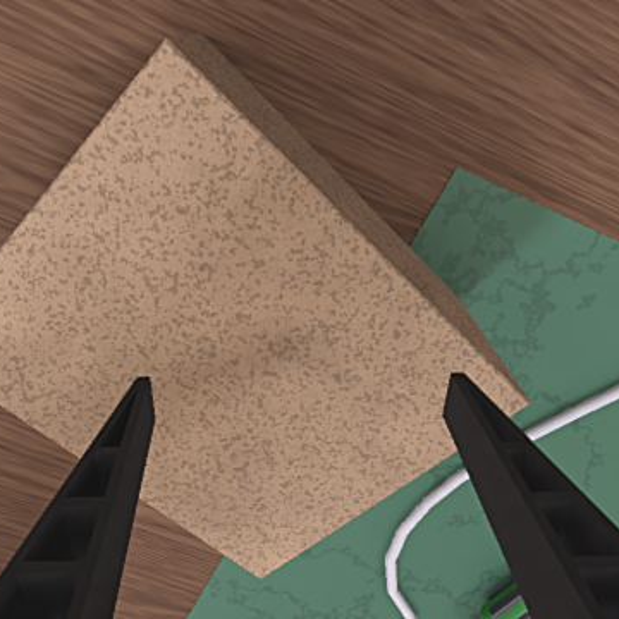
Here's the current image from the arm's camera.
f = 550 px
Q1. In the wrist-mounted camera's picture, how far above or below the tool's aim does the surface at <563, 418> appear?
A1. 0.095 meters down

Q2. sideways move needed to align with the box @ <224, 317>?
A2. 0.019 meters left

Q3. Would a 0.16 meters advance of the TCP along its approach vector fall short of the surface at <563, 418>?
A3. no

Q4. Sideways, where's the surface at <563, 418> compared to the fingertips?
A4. 0.139 meters right

